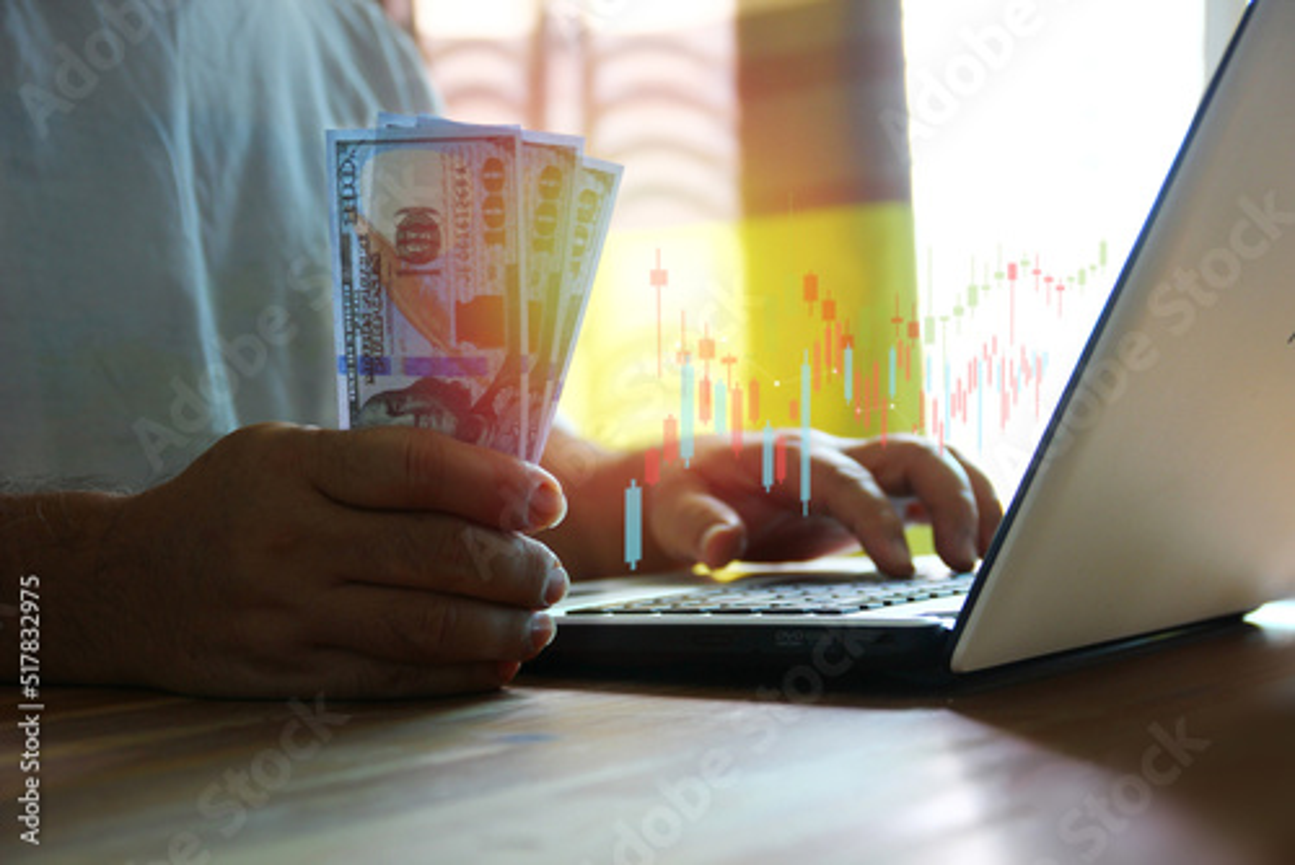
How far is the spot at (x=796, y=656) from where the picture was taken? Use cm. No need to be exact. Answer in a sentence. The spot at (x=796, y=656) appears at a camera distance of 47 cm.
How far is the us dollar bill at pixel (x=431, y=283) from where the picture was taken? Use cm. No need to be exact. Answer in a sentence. The us dollar bill at pixel (x=431, y=283) appears at a camera distance of 53 cm.
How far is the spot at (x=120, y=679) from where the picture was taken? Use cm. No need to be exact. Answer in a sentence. The spot at (x=120, y=679) appears at a camera distance of 53 cm.
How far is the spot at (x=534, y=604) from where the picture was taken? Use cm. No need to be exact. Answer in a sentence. The spot at (x=534, y=604) appears at a camera distance of 51 cm.
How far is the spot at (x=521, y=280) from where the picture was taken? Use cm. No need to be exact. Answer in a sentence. The spot at (x=521, y=280) appears at a camera distance of 54 cm.
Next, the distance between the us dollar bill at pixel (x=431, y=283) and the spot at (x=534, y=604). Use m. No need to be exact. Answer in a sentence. Taking depth into account, the us dollar bill at pixel (x=431, y=283) and the spot at (x=534, y=604) are 0.12 m apart.
